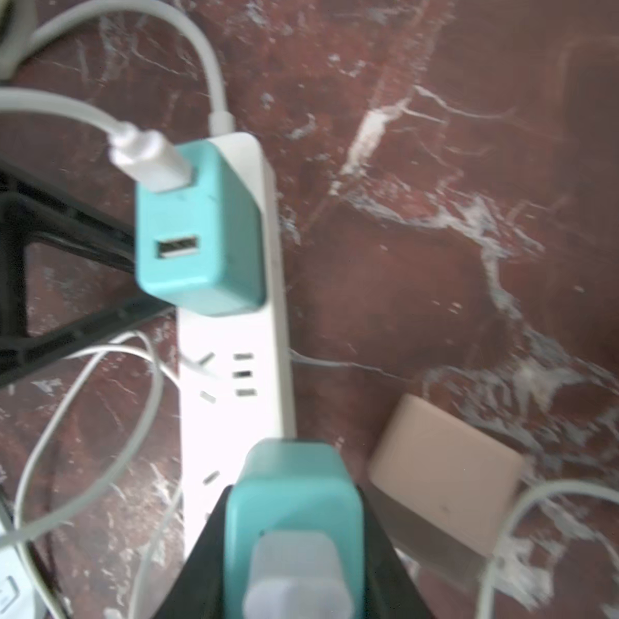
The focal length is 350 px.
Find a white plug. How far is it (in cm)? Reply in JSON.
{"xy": [145, 153], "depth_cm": 8.3}
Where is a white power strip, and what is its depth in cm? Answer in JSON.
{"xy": [238, 394], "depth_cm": 13.3}
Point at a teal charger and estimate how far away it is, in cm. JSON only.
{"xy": [200, 239], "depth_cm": 9.3}
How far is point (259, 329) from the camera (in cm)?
13.5
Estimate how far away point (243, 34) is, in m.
0.186
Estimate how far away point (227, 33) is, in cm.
18.8
